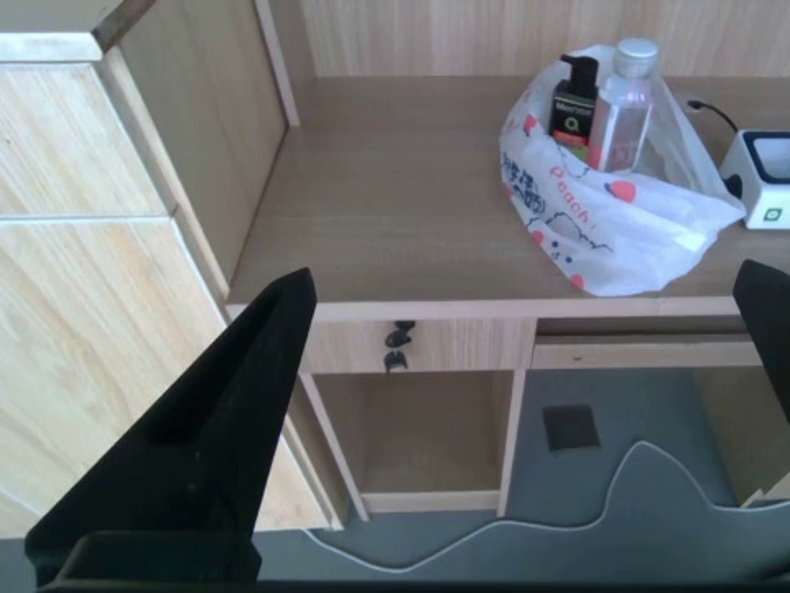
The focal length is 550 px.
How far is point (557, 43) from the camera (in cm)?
75.6
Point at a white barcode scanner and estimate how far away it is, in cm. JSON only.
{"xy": [777, 175], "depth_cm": 57.5}
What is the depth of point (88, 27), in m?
0.330
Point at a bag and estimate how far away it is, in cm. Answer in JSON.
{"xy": [624, 229], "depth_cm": 49.1}
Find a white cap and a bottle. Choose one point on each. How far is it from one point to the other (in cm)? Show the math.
White cap: at (639, 50), depth ≈ 47.2 cm
Bottle: at (624, 96), depth ≈ 49.0 cm
Difference across the image ≈ 3.4 cm
Depth difference = 49.0 - 47.2 = 1.8 cm
Straight-line distance = √(difference across the image² + depth difference²) = √(3.4² + 1.8²) = 3.8 cm
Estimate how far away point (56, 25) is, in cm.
33.2
